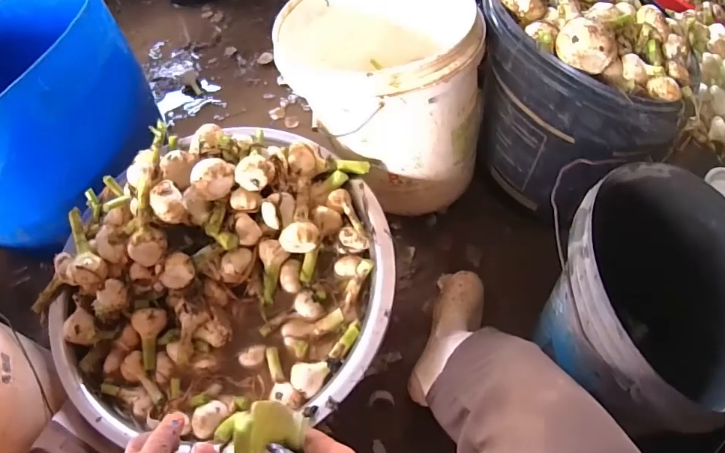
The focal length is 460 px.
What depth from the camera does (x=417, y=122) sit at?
2.142 ft

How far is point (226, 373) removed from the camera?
23.82 inches

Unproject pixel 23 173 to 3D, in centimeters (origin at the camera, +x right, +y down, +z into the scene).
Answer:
(-57.7, -11.8, 64.2)

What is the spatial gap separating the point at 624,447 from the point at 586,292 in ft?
0.59

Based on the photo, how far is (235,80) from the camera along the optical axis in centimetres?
114.8

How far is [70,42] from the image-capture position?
0.62 meters

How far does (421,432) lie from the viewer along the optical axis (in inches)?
27.53

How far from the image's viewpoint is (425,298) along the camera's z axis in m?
0.81

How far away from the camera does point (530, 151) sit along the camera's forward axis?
0.73 m

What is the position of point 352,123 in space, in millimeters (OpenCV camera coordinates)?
(-10, -150, 661)

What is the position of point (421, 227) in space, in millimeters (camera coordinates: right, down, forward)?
(116, -1, 895)

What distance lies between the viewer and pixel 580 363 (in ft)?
1.59

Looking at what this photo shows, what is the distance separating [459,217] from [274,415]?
23.09 inches

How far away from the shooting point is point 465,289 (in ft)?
2.46
